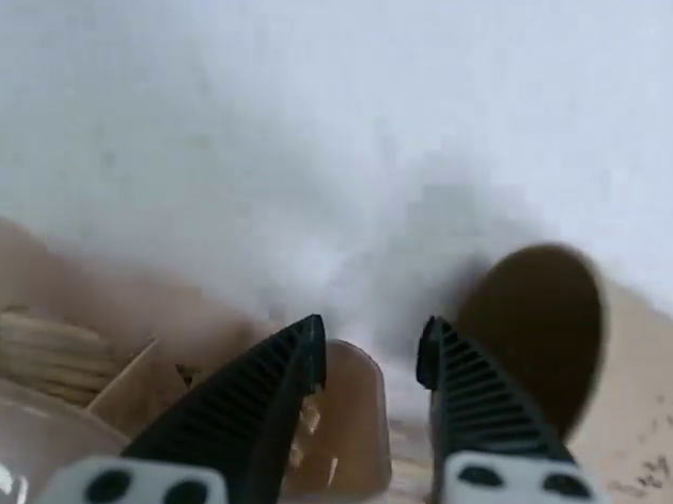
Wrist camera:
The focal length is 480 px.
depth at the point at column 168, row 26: 15.5 cm.
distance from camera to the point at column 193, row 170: 16.5 cm.
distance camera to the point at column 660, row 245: 16.3 cm.
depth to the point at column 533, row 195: 16.1 cm.
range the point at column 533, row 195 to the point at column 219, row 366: 12.8 cm.
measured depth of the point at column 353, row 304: 17.3 cm.
